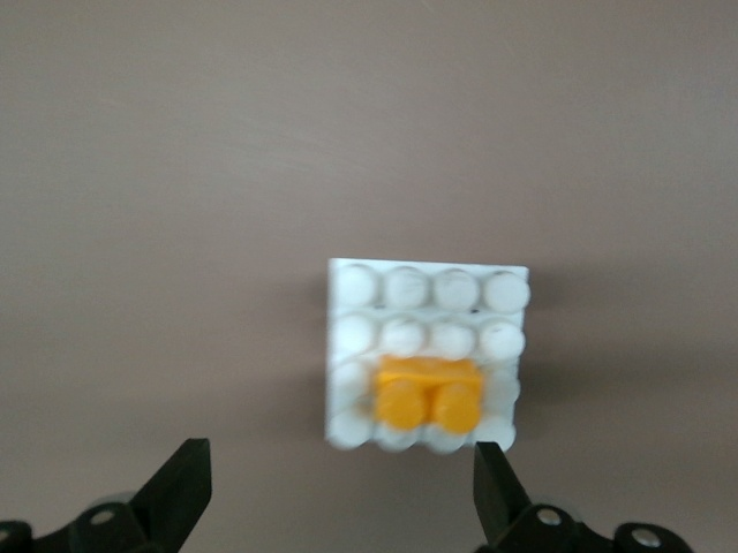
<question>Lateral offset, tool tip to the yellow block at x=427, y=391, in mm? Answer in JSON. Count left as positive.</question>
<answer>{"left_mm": -43}</answer>
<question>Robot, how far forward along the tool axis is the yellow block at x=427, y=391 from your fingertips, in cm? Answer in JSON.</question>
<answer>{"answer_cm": 10.2}</answer>
